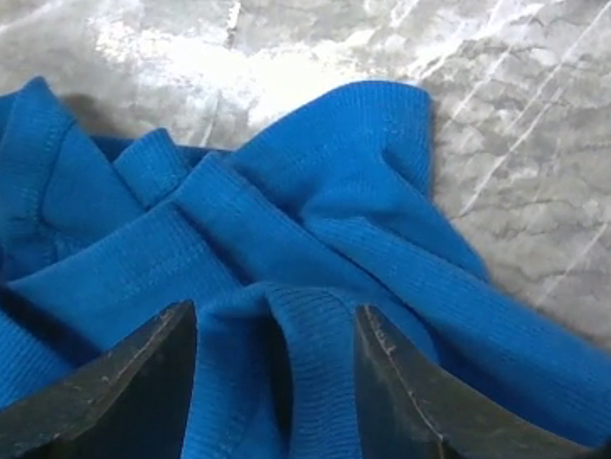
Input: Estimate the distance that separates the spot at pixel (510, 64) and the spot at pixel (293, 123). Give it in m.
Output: roughly 0.066 meters
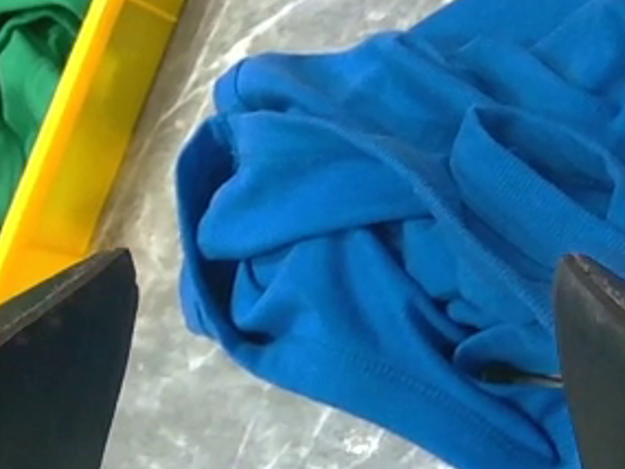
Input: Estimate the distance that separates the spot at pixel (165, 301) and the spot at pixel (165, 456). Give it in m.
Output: roughly 0.081 meters
